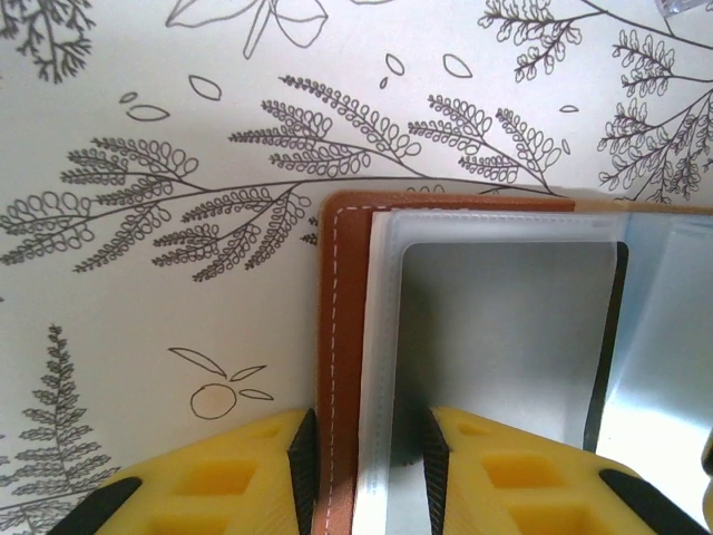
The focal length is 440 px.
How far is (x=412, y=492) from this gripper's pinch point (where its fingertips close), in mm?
20

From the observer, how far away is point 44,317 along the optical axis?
7.3 centimetres

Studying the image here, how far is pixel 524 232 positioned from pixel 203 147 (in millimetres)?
64

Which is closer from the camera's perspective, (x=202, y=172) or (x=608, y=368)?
(x=202, y=172)

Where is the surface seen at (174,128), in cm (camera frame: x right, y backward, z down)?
(-3.1, -7.3, -2.3)

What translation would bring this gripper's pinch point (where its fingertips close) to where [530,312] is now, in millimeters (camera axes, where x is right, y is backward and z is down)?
(36, -2, -25)

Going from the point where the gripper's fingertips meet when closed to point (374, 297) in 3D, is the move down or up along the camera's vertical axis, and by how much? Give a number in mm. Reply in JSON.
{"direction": "up", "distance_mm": 29}

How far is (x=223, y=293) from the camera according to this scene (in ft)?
0.267

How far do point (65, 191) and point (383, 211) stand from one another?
0.174 ft

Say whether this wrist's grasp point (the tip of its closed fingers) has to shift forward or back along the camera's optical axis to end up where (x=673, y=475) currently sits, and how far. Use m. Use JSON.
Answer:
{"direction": "forward", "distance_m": 0.029}

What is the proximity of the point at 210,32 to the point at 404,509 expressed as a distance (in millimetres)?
104

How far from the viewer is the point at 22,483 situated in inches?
3.07

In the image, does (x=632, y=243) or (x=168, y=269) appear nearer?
(x=168, y=269)

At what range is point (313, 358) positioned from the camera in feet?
0.295

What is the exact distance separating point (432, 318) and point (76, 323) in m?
0.065

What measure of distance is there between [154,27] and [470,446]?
0.085m

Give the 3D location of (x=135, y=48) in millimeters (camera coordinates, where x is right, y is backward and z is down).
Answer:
(-36, -68, -35)

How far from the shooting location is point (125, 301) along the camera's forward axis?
0.076 metres

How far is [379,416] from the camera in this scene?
0.089 m

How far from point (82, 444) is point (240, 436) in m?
0.031

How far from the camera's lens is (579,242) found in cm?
9.5

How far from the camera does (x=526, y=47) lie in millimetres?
89

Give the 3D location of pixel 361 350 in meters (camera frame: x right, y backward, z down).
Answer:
(0.000, -0.083, 0.016)

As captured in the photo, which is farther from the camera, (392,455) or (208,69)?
(392,455)

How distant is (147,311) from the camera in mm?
78
